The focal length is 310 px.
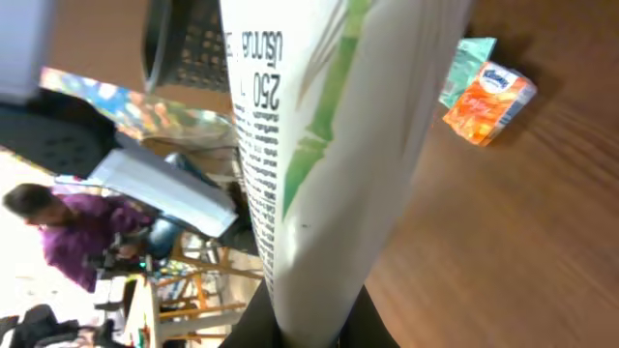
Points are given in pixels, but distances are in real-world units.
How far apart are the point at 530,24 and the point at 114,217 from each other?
1978 mm

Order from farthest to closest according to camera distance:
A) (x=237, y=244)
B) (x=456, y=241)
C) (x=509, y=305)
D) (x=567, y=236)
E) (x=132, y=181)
1. (x=237, y=244)
2. (x=132, y=181)
3. (x=456, y=241)
4. (x=509, y=305)
5. (x=567, y=236)

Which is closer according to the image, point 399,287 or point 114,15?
point 399,287

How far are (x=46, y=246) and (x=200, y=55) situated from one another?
64.25 inches

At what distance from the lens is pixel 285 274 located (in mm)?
61

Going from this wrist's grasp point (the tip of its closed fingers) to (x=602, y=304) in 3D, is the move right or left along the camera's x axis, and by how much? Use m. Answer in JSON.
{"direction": "right", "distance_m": 0.241}

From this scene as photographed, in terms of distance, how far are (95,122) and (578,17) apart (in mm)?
502

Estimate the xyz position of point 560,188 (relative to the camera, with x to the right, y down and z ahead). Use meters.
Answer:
(0.233, 0.014, 0.285)

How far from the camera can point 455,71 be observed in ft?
1.158

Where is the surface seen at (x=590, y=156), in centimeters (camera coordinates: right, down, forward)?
(24.7, -1.5, 27.1)

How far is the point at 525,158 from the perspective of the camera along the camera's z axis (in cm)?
31.1

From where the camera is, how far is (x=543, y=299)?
0.285 m

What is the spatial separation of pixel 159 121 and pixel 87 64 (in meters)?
1.950

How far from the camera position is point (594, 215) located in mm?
264

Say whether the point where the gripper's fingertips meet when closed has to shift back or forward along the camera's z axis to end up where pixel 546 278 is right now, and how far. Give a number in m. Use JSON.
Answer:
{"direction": "forward", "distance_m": 0.190}

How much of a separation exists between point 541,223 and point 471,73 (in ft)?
0.555

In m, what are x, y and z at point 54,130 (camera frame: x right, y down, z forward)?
(-0.254, -0.043, 0.313)

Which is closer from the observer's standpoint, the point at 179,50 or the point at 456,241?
the point at 456,241

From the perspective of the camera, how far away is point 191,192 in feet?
1.448

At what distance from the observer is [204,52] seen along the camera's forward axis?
21.04 inches

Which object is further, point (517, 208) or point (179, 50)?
point (179, 50)

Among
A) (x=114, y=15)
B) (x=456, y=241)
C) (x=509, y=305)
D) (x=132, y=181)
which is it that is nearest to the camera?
(x=509, y=305)

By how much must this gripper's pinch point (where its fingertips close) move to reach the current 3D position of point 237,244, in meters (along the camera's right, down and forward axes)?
(-0.112, 0.081, 0.415)

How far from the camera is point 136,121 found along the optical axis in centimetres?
253.5

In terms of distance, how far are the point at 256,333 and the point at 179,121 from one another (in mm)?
2878

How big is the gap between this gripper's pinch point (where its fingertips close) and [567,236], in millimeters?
296

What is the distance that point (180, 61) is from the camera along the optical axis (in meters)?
0.527
